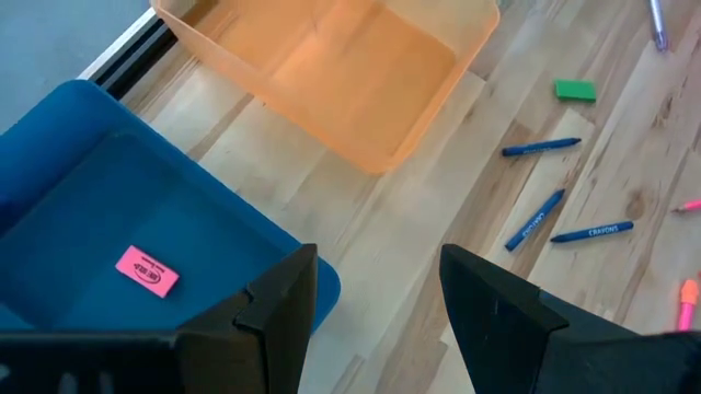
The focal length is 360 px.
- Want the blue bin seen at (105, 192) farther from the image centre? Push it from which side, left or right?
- right
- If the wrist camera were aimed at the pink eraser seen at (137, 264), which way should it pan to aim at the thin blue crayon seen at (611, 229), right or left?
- right
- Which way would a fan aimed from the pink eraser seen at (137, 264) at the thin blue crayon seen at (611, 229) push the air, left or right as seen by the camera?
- right
